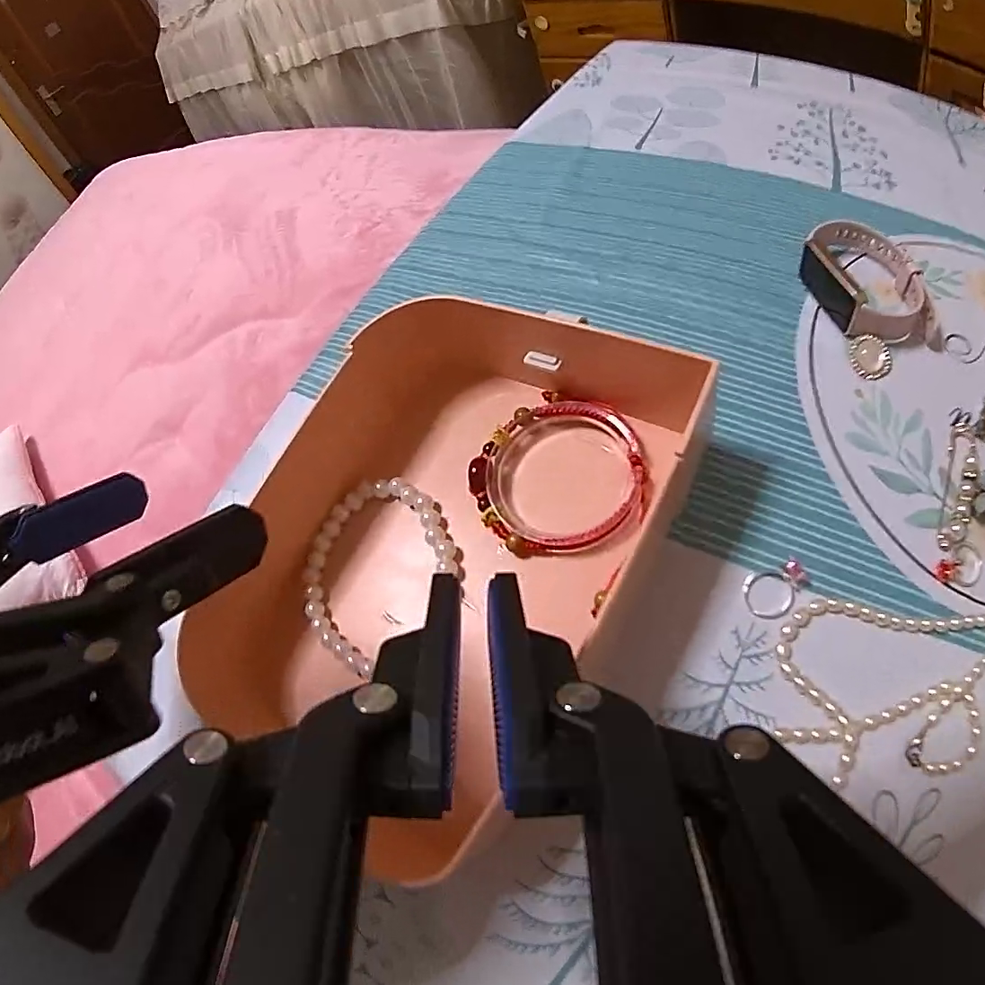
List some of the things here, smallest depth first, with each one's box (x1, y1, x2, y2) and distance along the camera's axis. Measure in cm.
- pink smartwatch: [799, 221, 943, 379]; 18.6 cm
- red bracelet: [468, 391, 648, 558]; 19.3 cm
- pearl necklace: [303, 478, 462, 681]; 20.5 cm

